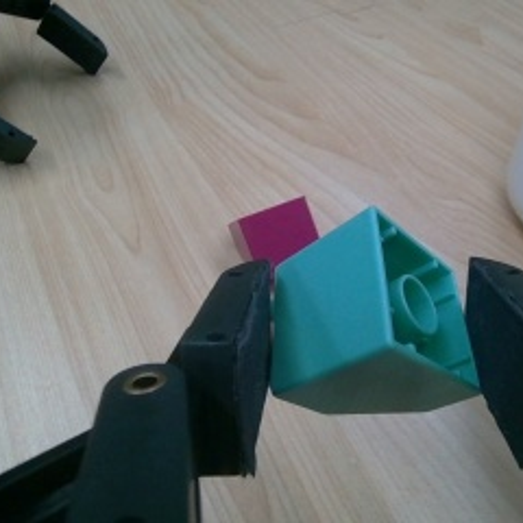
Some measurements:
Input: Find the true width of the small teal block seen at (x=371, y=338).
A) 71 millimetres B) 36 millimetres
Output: B) 36 millimetres
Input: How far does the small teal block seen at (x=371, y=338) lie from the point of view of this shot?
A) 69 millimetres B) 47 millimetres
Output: A) 69 millimetres
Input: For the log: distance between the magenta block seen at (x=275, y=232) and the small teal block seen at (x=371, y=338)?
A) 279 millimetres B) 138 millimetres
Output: B) 138 millimetres
